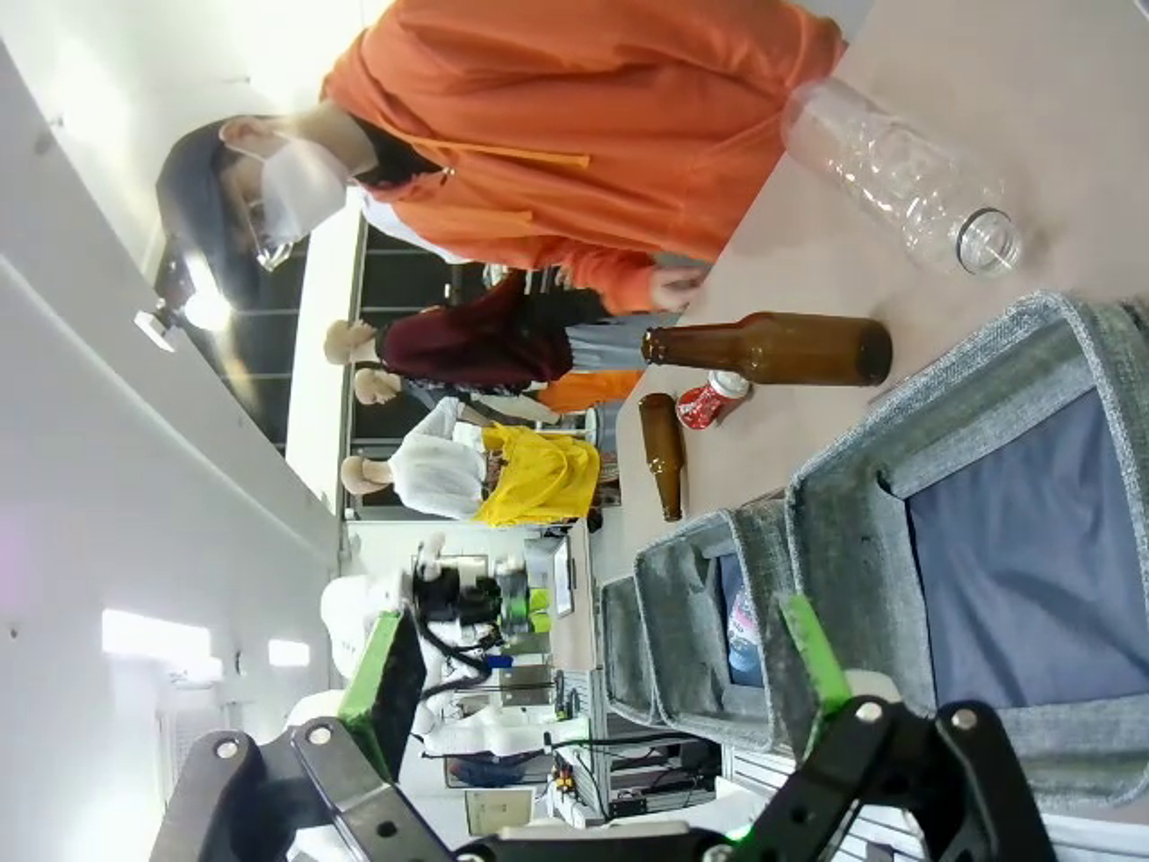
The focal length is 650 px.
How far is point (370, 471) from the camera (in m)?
2.560
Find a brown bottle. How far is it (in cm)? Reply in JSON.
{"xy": [772, 349], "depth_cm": 44.2}
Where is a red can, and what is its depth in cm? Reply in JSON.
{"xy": [701, 404], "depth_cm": 76.7}
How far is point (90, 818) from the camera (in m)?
1.523
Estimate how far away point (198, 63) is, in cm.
288.8
